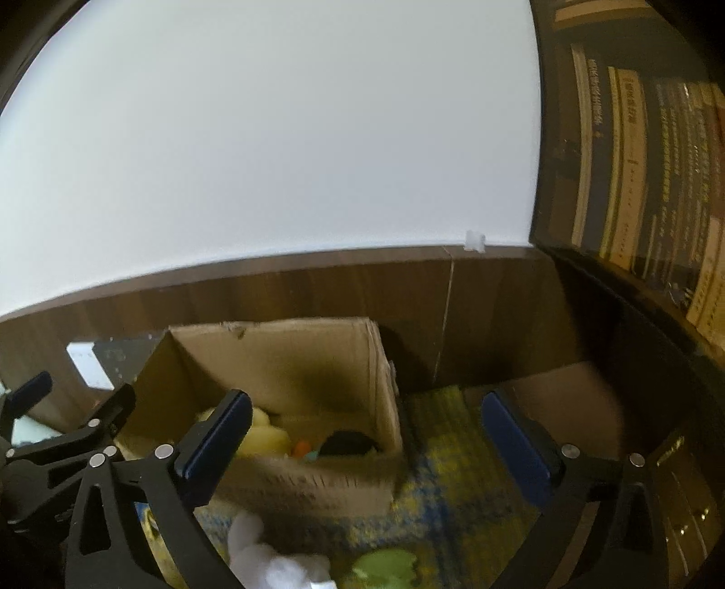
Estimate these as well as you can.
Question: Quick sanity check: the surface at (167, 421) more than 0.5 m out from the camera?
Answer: No

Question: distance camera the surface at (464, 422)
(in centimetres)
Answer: 32.9 cm

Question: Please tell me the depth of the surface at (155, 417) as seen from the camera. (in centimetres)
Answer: 20.8 cm

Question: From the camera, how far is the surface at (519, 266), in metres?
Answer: 0.293 m

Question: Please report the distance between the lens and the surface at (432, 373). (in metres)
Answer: 0.363 m

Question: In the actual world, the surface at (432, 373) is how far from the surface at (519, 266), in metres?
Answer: 0.179 m

